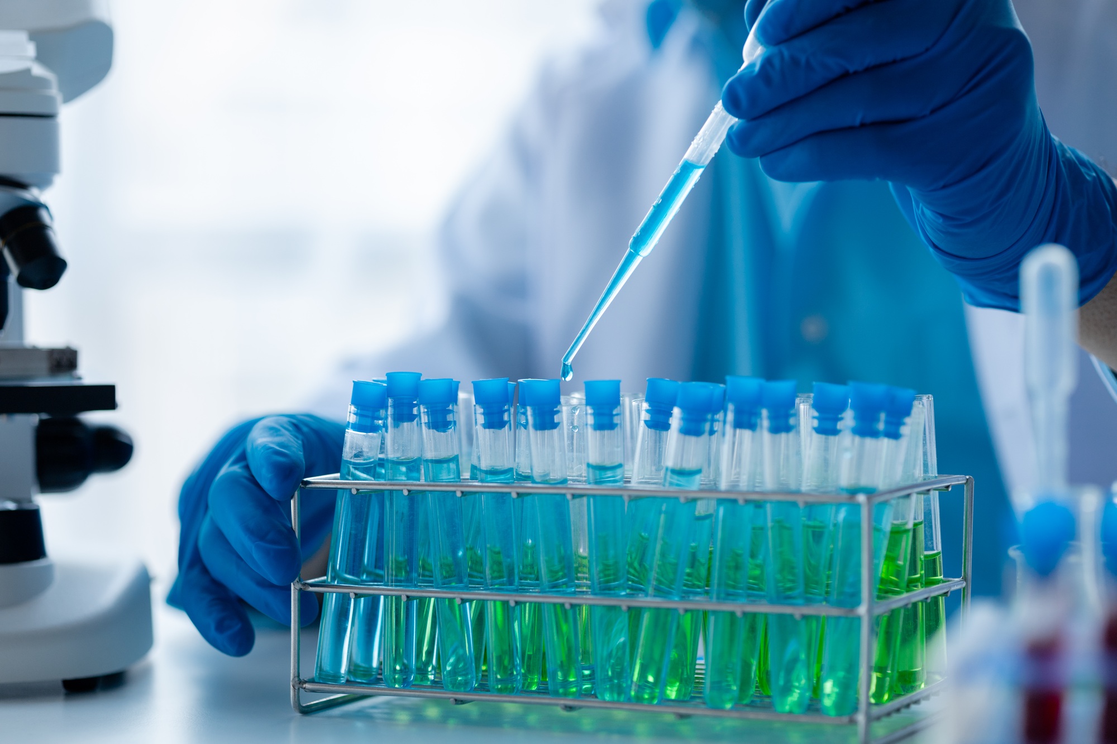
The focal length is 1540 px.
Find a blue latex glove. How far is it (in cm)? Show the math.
Pixel: (253, 524)
Edge pixels: (209, 640), (296, 414)
Apparent span = √((296 − 209)² + (640 − 414)²) = 242 px
True span ≈ 8.8 cm
Distance from the camera = focal length × true span ÷ apparent span = 1540 × 8.8 ÷ 242 = 56.0 cm
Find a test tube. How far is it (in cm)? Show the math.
Pixel: (850, 547)
Edge pixels: (834, 715), (868, 384)
Apparent span = √((868 − 834)² + (715 − 384)²) = 333 px
True span ≈ 9.8 cm
Distance from the camera = focal length × true span ÷ apparent span = 1540 × 9.8 ÷ 333 = 45.3 cm
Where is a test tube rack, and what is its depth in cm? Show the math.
Pixel: (625, 602)
Edge pixels: (290, 602), (966, 608)
Apparent span = √((966 − 290)² + (608 − 602)²) = 676 px
True span ≈ 20.5 cm
Distance from the camera = focal length × true span ÷ apparent span = 1540 × 20.5 ÷ 676 = 46.7 cm
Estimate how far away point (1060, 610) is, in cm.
34.7
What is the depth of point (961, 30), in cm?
53.9
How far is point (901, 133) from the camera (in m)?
0.551
